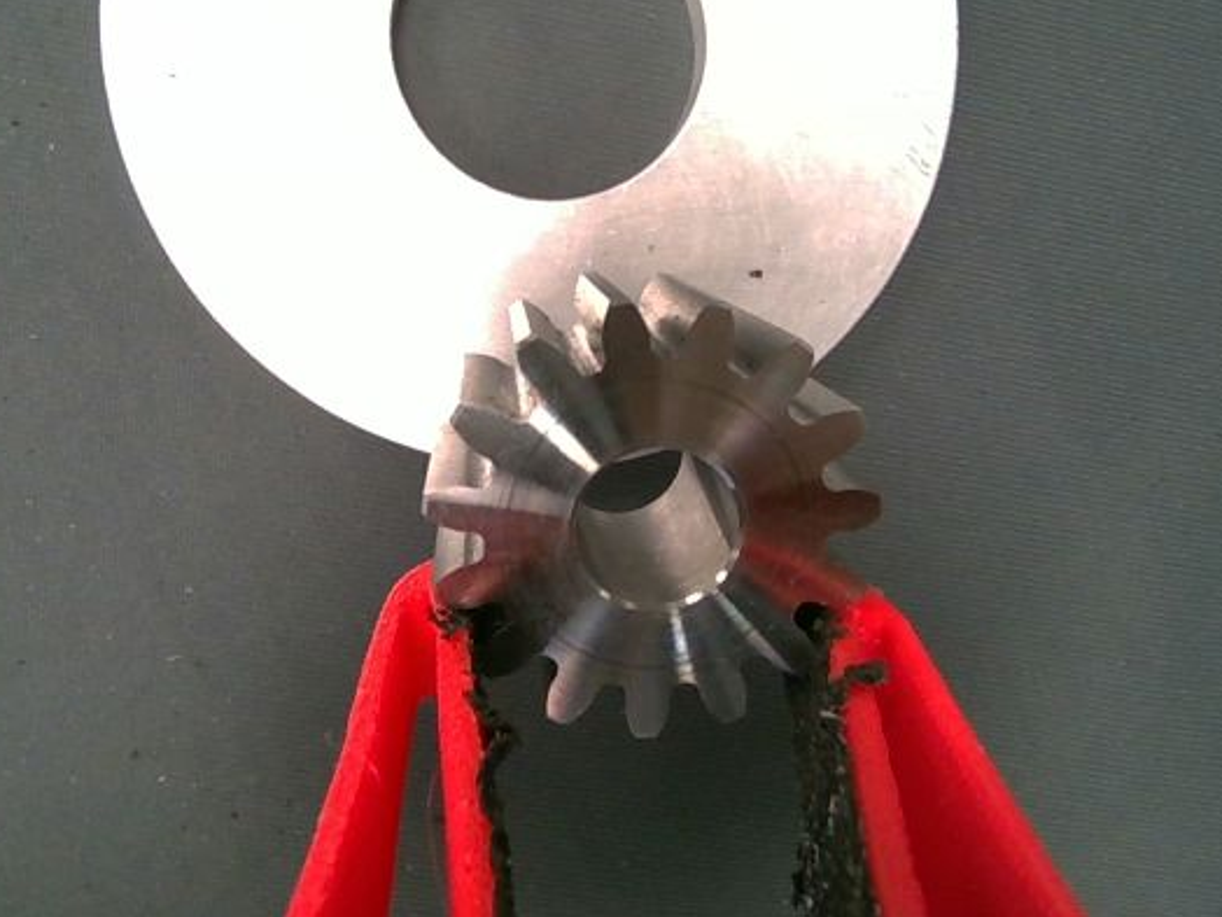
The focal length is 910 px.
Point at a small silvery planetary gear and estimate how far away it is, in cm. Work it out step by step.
Pixel: (572, 474)
Endpoints: (516, 355), (802, 666)
Apparent size = sqrt((802 - 516)**2 + (666 - 355)**2) = 423 px
True size ~ 4.0 cm
Distance = focal length * true size / apparent size = 910 * 4.0 / 423 = 8.6 cm
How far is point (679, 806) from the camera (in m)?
0.161
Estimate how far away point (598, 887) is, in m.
0.160
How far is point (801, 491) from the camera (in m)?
0.085
